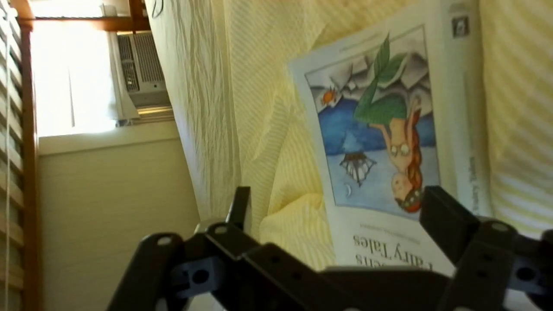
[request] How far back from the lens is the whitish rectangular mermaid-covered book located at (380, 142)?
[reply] 8.1in.
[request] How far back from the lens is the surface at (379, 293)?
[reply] 3.4in.
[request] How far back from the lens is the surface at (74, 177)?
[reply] 56.9in.
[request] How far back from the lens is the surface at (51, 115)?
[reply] 60.4in.
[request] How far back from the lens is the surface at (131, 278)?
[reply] 3.5in.
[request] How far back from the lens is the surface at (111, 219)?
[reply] 55.0in.
